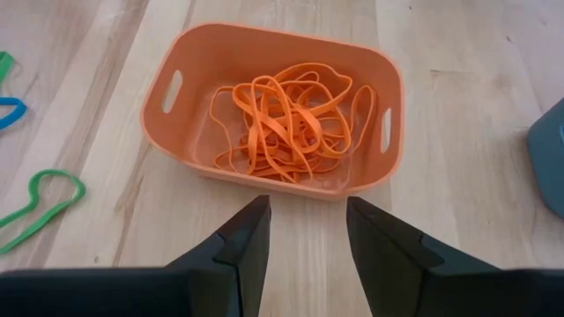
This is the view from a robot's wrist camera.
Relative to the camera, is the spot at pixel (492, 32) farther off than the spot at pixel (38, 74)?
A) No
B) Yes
B

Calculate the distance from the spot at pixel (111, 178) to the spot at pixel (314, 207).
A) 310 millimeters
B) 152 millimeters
B

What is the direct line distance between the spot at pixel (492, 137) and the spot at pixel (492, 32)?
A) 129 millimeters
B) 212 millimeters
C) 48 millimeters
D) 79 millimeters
A

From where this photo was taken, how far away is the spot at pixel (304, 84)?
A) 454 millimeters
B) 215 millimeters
B

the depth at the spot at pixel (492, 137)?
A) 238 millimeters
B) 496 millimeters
A

